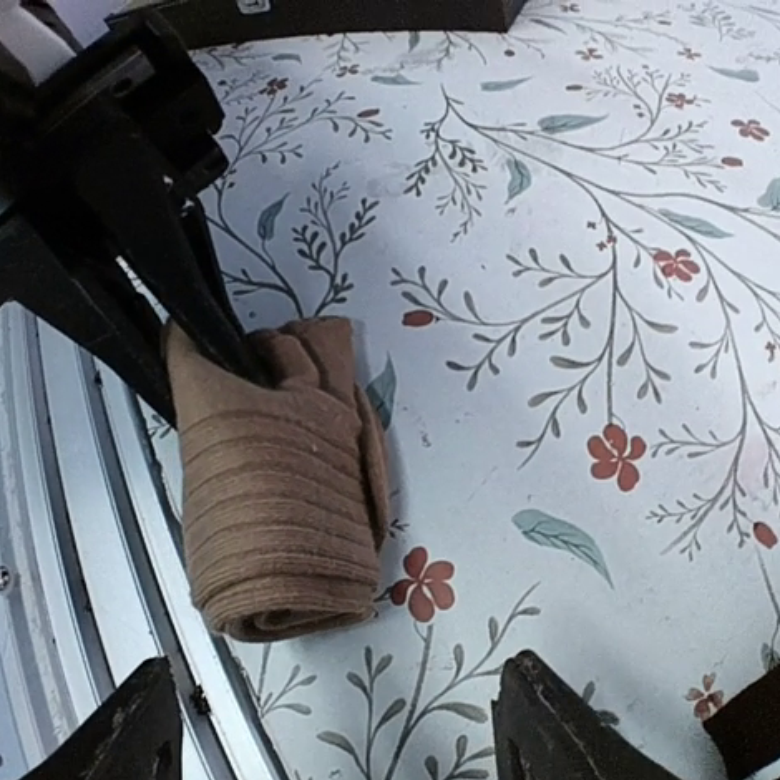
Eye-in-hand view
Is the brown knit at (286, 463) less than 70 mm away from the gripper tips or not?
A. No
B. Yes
B.
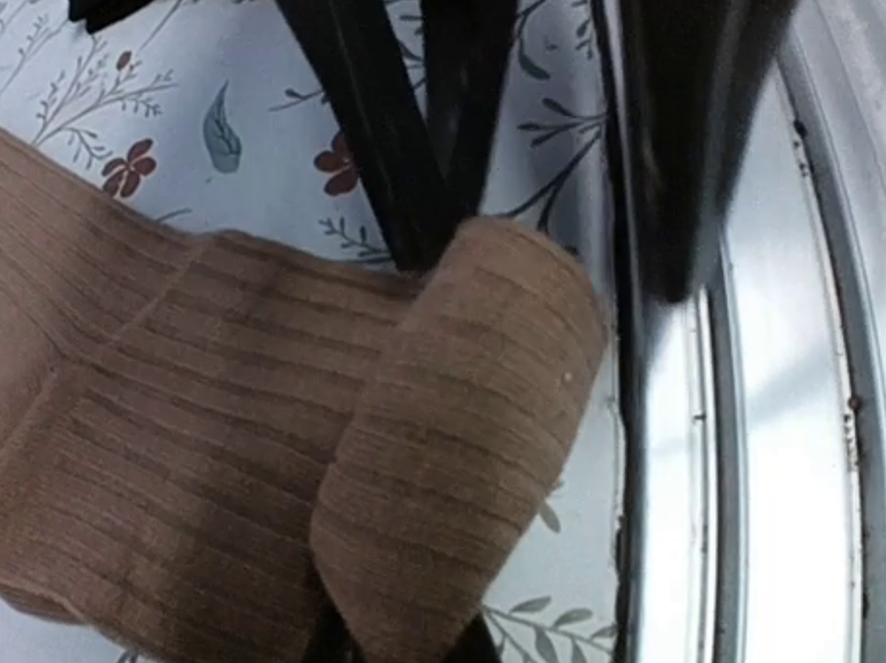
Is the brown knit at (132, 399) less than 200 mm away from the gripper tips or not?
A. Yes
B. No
A.
